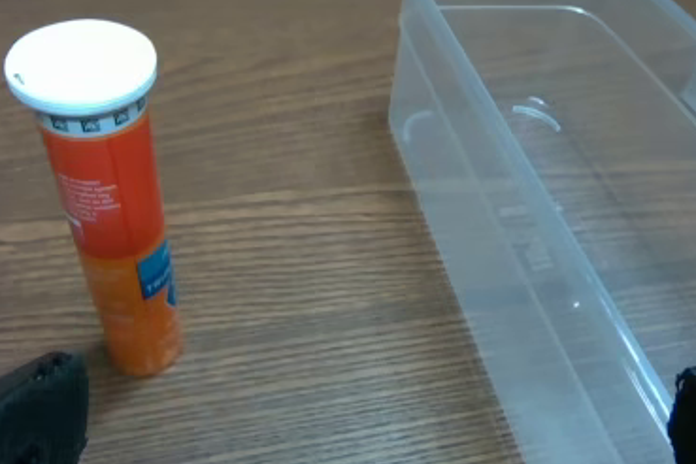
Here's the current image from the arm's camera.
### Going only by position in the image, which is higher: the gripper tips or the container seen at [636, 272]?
The container seen at [636, 272] is higher in the image.

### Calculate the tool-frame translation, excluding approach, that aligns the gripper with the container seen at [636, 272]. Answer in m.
Move 0.128 m to the right and 0.105 m down.

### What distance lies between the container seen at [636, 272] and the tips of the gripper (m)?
The gap is 0.244 m.

